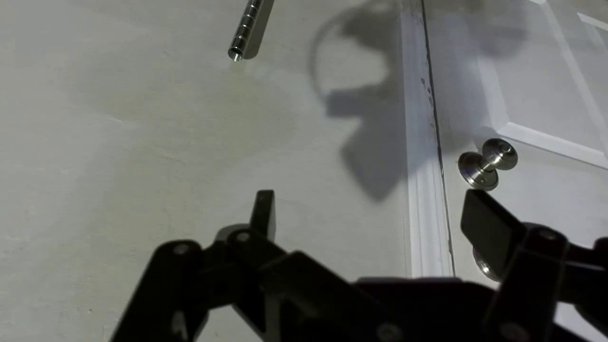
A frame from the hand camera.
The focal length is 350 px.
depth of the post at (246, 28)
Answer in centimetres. 51
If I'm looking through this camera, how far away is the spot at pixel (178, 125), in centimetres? 43
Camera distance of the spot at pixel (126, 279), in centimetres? 33
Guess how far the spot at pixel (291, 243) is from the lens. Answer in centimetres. 39
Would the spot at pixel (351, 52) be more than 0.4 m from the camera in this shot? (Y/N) Y
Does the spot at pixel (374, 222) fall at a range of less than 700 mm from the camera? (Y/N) Y
